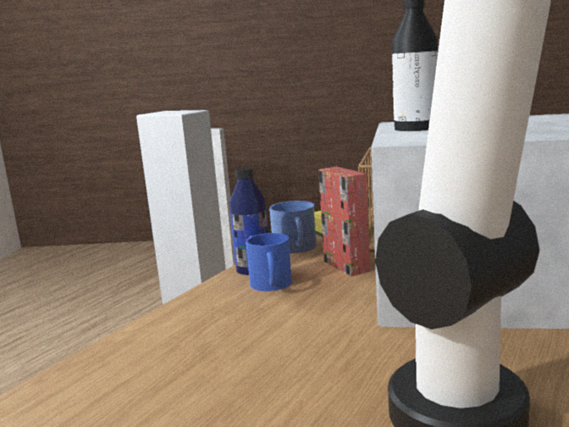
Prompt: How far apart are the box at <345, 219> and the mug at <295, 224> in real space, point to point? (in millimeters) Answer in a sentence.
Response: distance from the box at <345, 219> to the mug at <295, 224> is roughly 161 millimetres

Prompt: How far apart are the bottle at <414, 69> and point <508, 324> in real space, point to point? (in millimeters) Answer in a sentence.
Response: distance from the bottle at <414, 69> to point <508, 324> is roughly 371 millimetres

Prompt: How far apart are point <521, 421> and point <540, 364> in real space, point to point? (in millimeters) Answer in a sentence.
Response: distance from point <521, 421> to point <540, 364> is roughly 155 millimetres

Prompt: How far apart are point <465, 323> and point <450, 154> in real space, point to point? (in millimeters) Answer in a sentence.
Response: distance from point <465, 323> to point <450, 154> is roughly 151 millimetres

